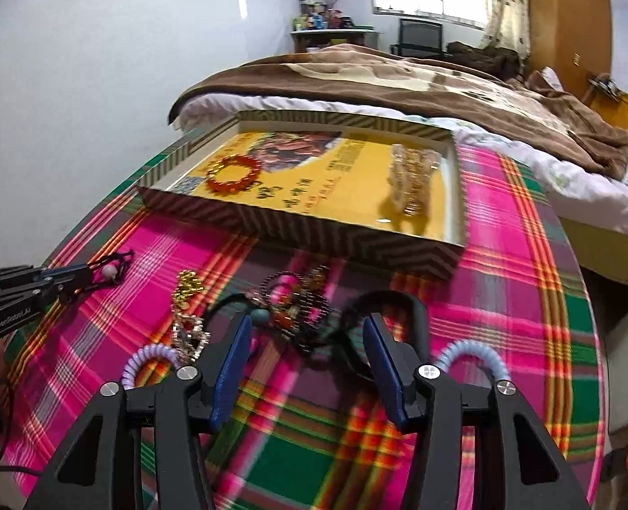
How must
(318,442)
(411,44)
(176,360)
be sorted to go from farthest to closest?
(411,44) > (176,360) > (318,442)

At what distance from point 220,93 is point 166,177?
1.907ft

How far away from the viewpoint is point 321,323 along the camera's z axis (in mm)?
160

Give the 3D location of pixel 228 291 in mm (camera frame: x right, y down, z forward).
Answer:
(-62, 27, 191)

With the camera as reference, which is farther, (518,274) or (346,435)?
(518,274)

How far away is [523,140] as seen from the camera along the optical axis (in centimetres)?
51.9

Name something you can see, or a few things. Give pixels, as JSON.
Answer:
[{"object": "light blue coil tie", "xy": [472, 349]}]

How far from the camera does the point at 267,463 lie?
0.110 meters

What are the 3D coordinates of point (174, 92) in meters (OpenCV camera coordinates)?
(-0.815, -0.963, 1.253)

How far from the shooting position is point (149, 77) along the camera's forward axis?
1.052 meters

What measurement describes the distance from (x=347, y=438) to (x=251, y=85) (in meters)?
0.881

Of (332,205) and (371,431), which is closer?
(371,431)

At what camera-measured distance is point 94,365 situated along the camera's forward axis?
0.468ft

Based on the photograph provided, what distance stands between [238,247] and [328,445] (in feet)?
0.539

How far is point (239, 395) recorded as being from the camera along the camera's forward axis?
0.453ft

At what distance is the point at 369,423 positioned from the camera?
0.124 m

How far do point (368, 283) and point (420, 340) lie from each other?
62 mm

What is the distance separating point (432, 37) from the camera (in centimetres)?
175.1
